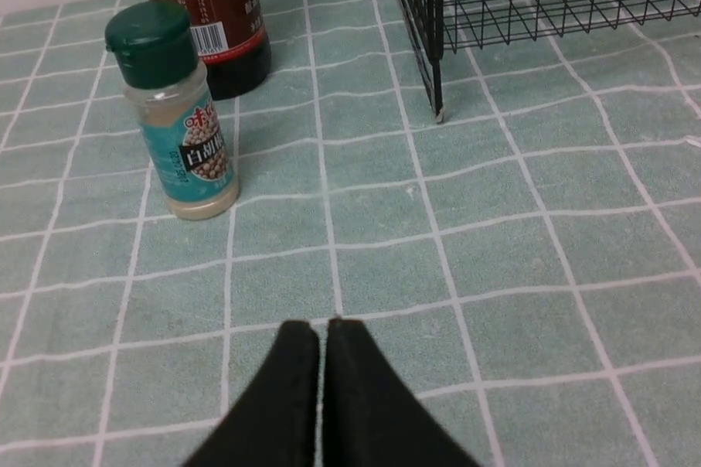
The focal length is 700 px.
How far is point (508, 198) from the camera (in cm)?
32.9
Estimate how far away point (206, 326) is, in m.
0.30
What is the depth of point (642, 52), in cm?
39.7
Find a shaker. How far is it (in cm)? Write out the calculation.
Pixel: (179, 119)
Opposite edges: (137, 3), (211, 217)
Apparent span = sqrt((211 - 137)^2 + (217 - 3)^2) = 226 px
Real span: about 10.6 cm
Depth = focal length * real span / apparent span = 700 * 10.6 / 226 = 32.8 cm
